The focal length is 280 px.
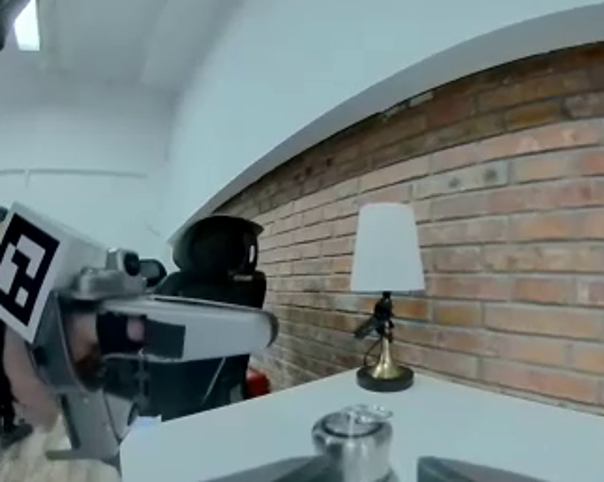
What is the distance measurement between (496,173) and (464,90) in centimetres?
23.3

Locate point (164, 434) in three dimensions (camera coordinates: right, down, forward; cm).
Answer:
(-24.8, 30.0, 39.5)

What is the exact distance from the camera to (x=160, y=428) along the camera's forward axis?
16.36 inches

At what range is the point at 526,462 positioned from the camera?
0.703 ft

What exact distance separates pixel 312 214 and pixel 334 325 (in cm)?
41.0

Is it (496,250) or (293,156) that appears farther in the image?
(293,156)

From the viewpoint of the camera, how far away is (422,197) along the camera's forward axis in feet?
2.185

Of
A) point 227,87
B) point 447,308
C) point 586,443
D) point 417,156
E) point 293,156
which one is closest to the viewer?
point 586,443

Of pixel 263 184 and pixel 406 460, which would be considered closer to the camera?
pixel 406 460

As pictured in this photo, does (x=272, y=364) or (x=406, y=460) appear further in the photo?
(x=272, y=364)

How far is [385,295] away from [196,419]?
17.47 inches

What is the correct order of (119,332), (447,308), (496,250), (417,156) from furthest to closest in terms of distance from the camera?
(417,156)
(447,308)
(496,250)
(119,332)

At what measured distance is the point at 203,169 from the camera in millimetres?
1882

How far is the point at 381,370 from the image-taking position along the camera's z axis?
1.771 feet

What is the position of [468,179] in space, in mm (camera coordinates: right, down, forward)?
(354, -154, 570)

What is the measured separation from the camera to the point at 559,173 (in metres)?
0.406

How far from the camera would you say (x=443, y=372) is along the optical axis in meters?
0.546

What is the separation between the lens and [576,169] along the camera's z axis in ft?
1.243

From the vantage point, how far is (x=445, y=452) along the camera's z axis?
27.6cm

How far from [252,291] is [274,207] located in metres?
0.490

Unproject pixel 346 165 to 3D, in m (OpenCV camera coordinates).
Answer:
(0.135, -0.244, 0.927)

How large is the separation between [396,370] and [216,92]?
194.5 centimetres

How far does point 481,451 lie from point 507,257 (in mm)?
375
